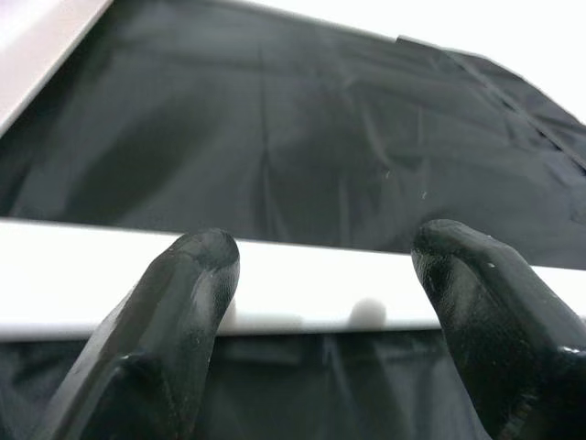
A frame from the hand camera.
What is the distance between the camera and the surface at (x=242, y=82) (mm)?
325mm
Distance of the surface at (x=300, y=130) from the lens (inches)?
11.7in
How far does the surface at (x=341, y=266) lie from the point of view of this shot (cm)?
16.9cm
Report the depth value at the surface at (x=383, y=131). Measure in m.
0.338m
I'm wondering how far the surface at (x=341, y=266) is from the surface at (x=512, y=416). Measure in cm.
10.7cm
